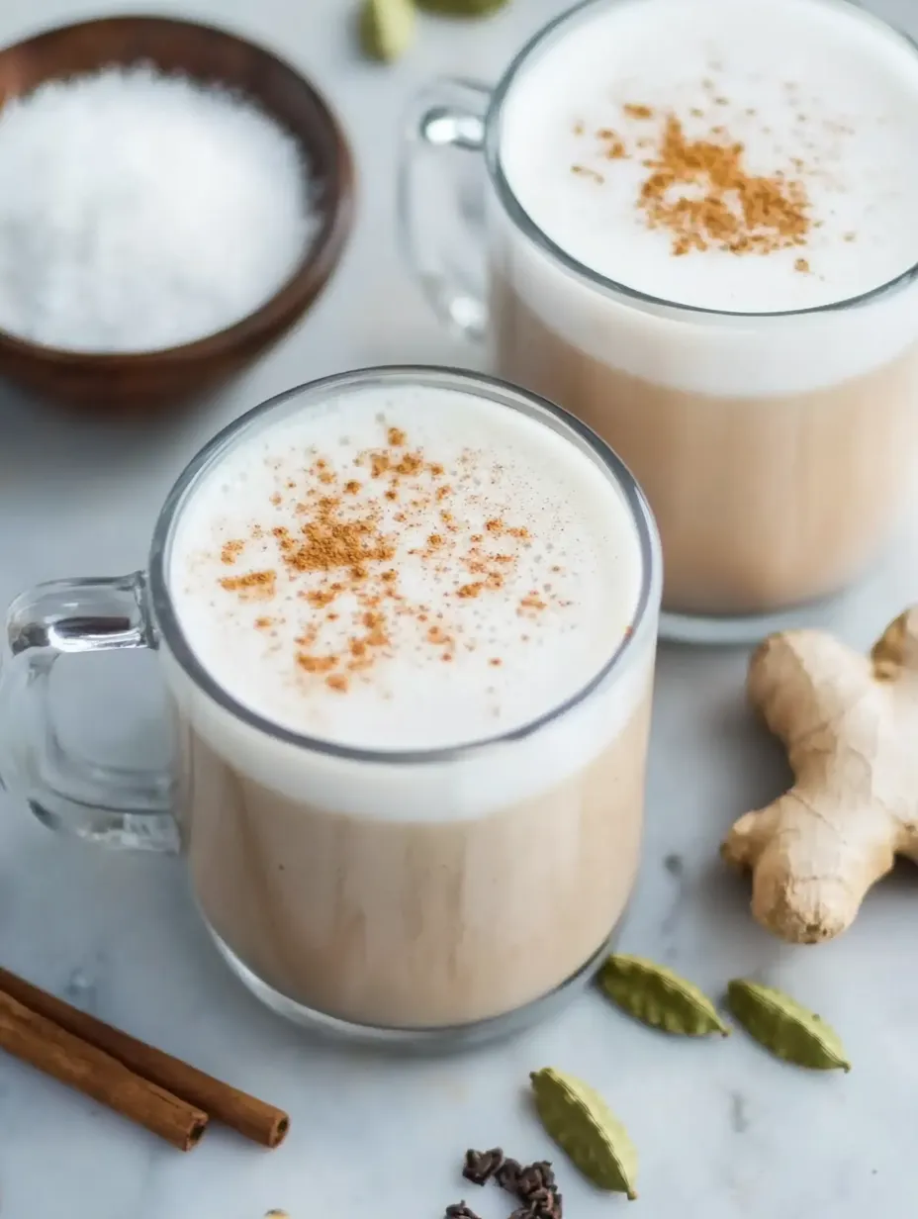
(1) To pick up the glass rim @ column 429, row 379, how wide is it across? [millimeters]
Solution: 78
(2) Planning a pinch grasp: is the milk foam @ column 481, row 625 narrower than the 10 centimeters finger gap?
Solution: Yes.
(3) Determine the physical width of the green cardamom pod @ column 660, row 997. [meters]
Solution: 0.010
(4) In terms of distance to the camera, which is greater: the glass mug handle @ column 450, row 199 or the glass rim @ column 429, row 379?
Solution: glass mug handle
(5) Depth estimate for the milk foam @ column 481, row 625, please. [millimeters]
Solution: 425
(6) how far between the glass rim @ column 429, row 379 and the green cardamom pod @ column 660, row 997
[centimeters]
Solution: 10.9
